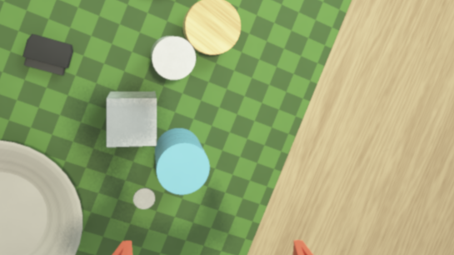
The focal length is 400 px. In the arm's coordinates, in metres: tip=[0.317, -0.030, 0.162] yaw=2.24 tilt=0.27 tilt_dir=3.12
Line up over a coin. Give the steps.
Coin: at (144, 198)
Spot straight below the gripper: (178, 144)
Gap right in the picture ≈ -0.029 m
Gap up in the picture ≈ -0.067 m
Picture right, in the arm's axes = (cos(yaw), sin(yaw)) = (cos(2.24), sin(2.24)) = (-0.620, 0.784)
Picture up, in the arm's axes = (-sin(yaw), cos(yaw)) = (-0.784, -0.620)
Move = gap right × picture right + gap up × picture up = -0.029 × (-0.620, 0.784) + (-0.067) × (-0.784, -0.620) = (0.071, 0.019) m
Goal = tip + move = (0.317, -0.030) + (0.071, 0.019) = (0.388, -0.011) m
Distance to move = √(0.071² + 0.019²) = 0.073 m
Lined up before the move (within 0.02 m)? 0.073 ≥ 0.02, so no
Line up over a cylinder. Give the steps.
Cylinder: at (181, 162)
Spot straight below the gripper: (178, 144)
Gap right in the picture ≈ 0.002 m
Gap up in the picture ≈ -0.015 m
Picture right, in the arm's axes = (cos(yaw), sin(yaw)) = (cos(2.24), sin(2.24)) = (-0.620, 0.784)
Picture up, in the arm's axes = (-sin(yaw), cos(yaw)) = (-0.784, -0.620)
Move = gap right × picture right + gap up × picture up = 0.002 × (-0.620, 0.784) + (-0.015) × (-0.784, -0.620) = (0.011, 0.011) m
Goal = tip + move = (0.317, -0.030) + (0.011, 0.011) = (0.328, -0.019) m
Distance to move = √(0.011² + 0.011²) = 0.016 m
Lined up before the move (within 0.02 m)? 0.016 < 0.02, so yes
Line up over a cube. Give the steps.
Cube: at (131, 119)
Spot straight below the gripper: (178, 144)
Gap right in the picture ≈ -0.039 m
Gap up in the picture ≈ 0.020 m
Picture right, in the arm's axes = (cos(yaw), sin(yaw)) = (cos(2.24), sin(2.24)) = (-0.620, 0.784)
Picture up, in the arm's axes = (-sin(yaw), cos(yaw)) = (-0.784, -0.620)
Move = gap right × picture right + gap up × picture up = -0.039 × (-0.620, 0.784) + 0.020 × (-0.784, -0.620) = (0.009, -0.043) m
Goal = tip + move = (0.317, -0.030) + (0.009, -0.043) = (0.326, -0.073) m
Distance to move = √(0.009² + (-0.043)²) = 0.044 m
Lined up before the move (within 0.02 m)? 0.044 ≥ 0.02, so no
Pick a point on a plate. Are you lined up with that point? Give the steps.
Plate: at (11, 211)
Spot straight below the gripper: (178, 144)
Gap right in the picture ≈ -0.151 m
Gap up in the picture ≈ -0.070 m
Picture right, in the arm's axes = (cos(yaw), sin(yaw)) = (cos(2.24), sin(2.24)) = (-0.620, 0.784)
Picture up, in the arm's axes = (-sin(yaw), cos(yaw)) = (-0.784, -0.620)
Move = gap right × picture right + gap up × picture up = -0.151 × (-0.620, 0.784) + (-0.070) × (-0.784, -0.620) = (0.148, -0.075) m
Goal = tip + move = (0.317, -0.030) + (0.148, -0.075) = (0.465, -0.105) m
Distance to move = √(0.148² + (-0.075)²) = 0.166 m
Lined up (within 0.02 m)? 0.166 ≥ 0.02, so no
